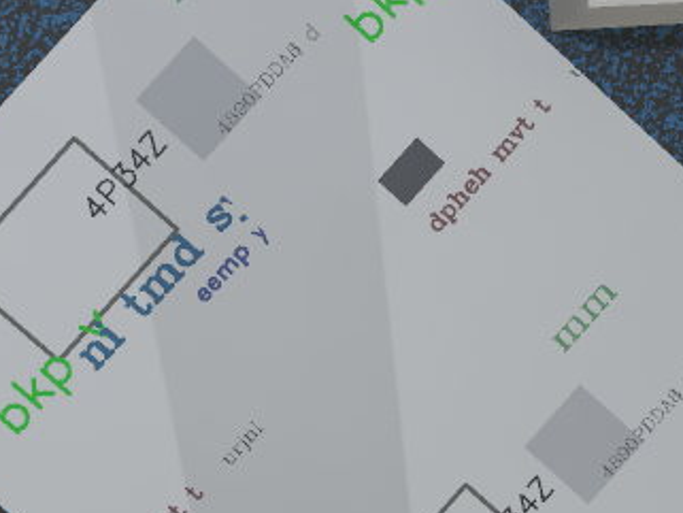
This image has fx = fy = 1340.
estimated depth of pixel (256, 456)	40.2 cm
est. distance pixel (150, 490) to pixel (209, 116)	11.2 cm
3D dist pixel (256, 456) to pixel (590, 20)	16.1 cm
